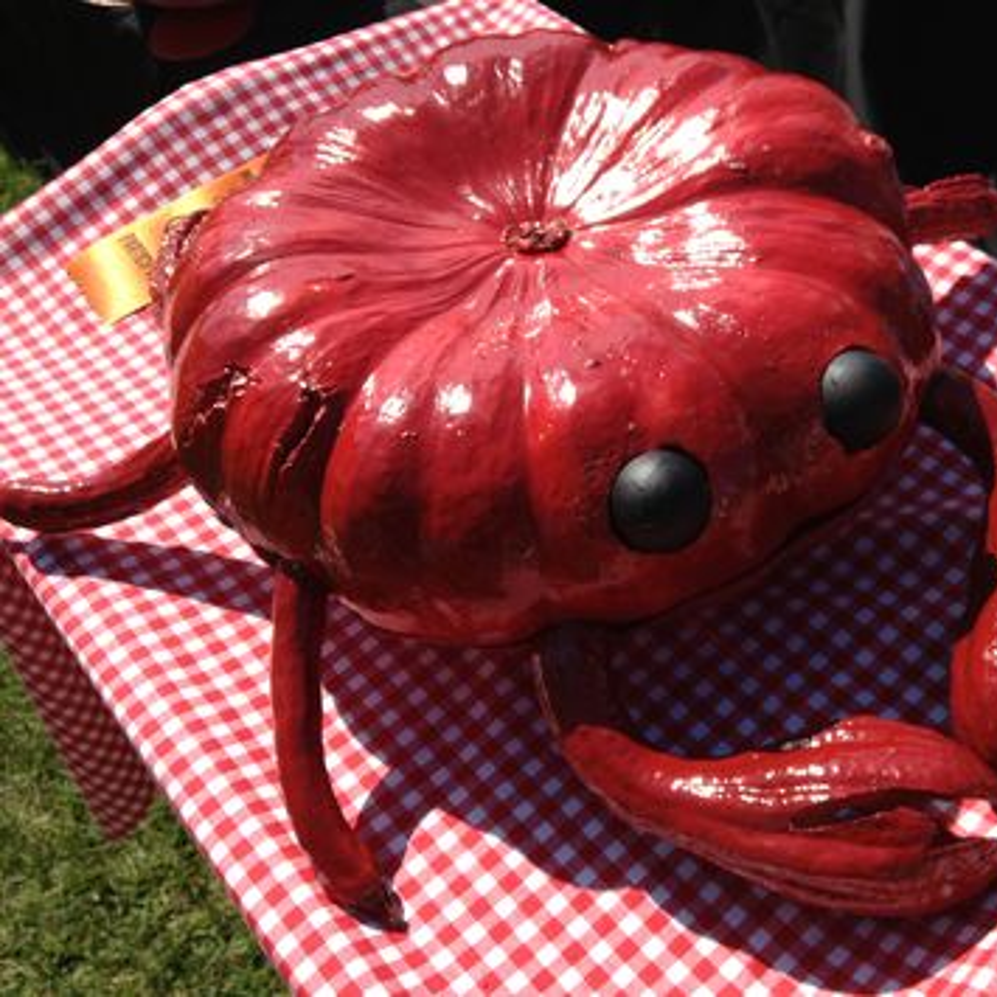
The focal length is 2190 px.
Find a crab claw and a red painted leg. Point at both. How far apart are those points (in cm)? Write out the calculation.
Crab claw: at (784, 796), depth ≈ 99.8 cm
Red painted leg: at (310, 765), depth ≈ 108.9 cm
Gap in the image plane ≈ 23.1 cm
Depth gap = 108.9 - 99.8 = 9.1 cm
Distance = √(gap in the image plane² + depth gap²) = √(23.1² + 9.1²) = 24.8 cm
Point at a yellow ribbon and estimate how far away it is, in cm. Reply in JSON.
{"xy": [139, 248], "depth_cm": 147.4}
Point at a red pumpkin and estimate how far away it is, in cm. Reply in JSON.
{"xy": [540, 327], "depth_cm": 103.4}
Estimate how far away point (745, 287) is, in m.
1.04
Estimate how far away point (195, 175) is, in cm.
152.1
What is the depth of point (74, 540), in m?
1.28
